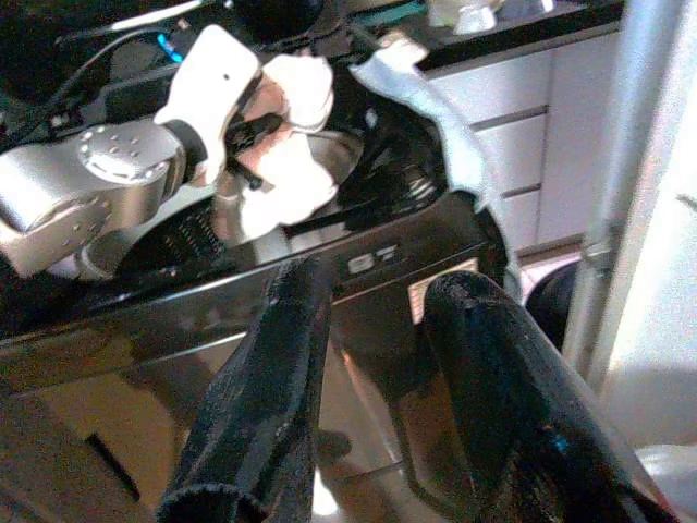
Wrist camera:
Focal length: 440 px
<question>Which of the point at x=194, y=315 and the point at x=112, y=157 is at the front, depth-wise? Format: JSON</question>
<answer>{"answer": "point at x=112, y=157"}</answer>
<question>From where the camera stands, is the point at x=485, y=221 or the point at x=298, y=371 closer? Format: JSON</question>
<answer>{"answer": "point at x=298, y=371"}</answer>
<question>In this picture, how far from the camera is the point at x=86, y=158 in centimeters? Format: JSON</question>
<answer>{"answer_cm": 25.5}</answer>
